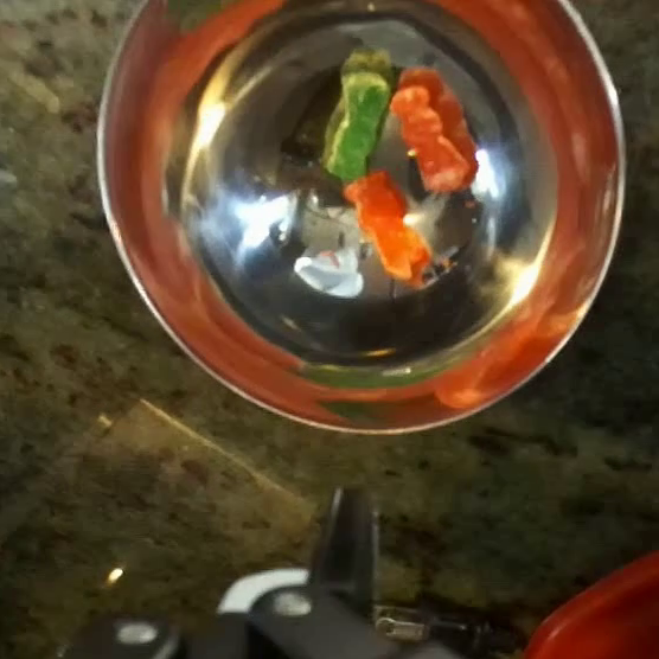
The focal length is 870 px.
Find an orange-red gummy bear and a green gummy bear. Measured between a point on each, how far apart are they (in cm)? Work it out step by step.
Orange-red gummy bear: pixel (372, 193), depth ≈ 25.2 cm
Green gummy bear: pixel (352, 138), depth ≈ 24.5 cm
Difference across the image ≈ 1.5 cm
Depth difference = 25.2 - 24.5 = 0.7 cm
Straight-line distance = √(difference across the image² + depth difference²) = √(1.5² + 0.7²) = 1.7 cm
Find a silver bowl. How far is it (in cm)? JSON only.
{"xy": [368, 353], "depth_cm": 26.7}
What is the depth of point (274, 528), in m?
0.317
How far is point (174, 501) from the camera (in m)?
0.316
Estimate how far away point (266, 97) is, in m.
0.243
